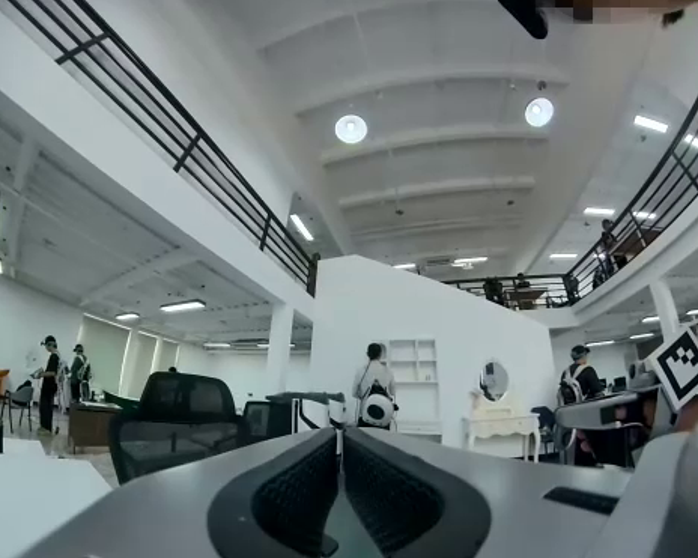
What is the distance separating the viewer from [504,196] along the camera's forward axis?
5743 mm

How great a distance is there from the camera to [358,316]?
12.168 feet

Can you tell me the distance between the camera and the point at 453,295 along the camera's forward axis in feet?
11.241

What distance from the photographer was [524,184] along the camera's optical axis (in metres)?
5.167

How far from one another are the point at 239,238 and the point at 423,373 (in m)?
2.929

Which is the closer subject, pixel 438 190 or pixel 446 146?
pixel 446 146

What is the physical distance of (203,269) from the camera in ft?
9.026

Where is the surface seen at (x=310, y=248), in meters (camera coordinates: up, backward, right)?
(0.958, -7.091, -1.189)

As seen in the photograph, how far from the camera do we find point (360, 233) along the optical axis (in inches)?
293.99

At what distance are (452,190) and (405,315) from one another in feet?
13.488

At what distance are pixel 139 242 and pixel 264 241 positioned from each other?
160.2 centimetres

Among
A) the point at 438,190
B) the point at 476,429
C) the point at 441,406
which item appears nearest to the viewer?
the point at 476,429

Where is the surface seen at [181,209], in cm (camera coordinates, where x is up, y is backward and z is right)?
(65.0, -168.2, -142.4)

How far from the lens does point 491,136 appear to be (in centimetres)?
431.1

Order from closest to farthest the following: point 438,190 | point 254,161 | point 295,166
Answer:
point 254,161, point 295,166, point 438,190

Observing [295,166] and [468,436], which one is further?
[295,166]

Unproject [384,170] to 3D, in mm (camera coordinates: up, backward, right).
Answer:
(2737, -5584, 891)

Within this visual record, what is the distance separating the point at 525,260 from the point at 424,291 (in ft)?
19.857

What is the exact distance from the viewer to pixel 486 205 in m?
6.118

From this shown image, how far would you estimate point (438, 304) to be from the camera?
3.403 metres

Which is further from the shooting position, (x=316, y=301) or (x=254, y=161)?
(x=316, y=301)

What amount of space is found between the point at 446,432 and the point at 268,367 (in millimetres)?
2578

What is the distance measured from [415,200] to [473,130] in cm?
234.7
